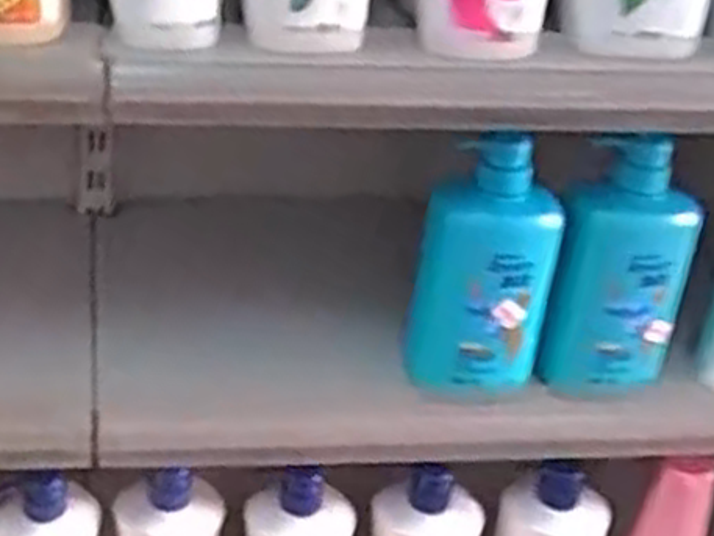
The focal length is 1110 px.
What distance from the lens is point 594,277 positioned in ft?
2.803

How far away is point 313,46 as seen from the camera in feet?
2.240

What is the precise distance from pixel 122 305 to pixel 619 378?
42.0 cm

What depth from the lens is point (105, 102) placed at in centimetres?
64.1

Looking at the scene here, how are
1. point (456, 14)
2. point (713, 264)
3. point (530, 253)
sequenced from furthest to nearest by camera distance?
point (713, 264) > point (530, 253) > point (456, 14)

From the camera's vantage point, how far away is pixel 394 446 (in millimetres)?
887

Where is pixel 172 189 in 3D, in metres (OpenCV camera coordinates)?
(-0.195, -0.082, 1.167)

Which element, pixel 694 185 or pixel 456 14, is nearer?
pixel 456 14

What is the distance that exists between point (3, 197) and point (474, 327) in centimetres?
45.3

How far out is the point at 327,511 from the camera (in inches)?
38.01

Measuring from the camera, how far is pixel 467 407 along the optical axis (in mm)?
898

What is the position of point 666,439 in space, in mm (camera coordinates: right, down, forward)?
(236, 130, 924)

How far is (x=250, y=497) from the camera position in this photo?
0.943 m

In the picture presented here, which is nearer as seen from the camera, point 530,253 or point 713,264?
point 530,253

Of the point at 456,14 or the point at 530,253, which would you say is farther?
the point at 530,253

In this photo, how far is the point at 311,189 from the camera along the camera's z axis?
1.133 m

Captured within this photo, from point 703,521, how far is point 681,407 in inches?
8.14

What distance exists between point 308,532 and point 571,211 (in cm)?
34.6

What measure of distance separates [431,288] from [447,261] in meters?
0.029

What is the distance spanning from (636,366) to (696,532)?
0.252 m

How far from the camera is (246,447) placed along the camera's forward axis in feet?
2.760

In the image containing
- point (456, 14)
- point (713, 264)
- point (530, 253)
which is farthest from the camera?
point (713, 264)

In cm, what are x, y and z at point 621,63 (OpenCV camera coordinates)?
(17.2, -13.5, 74.9)
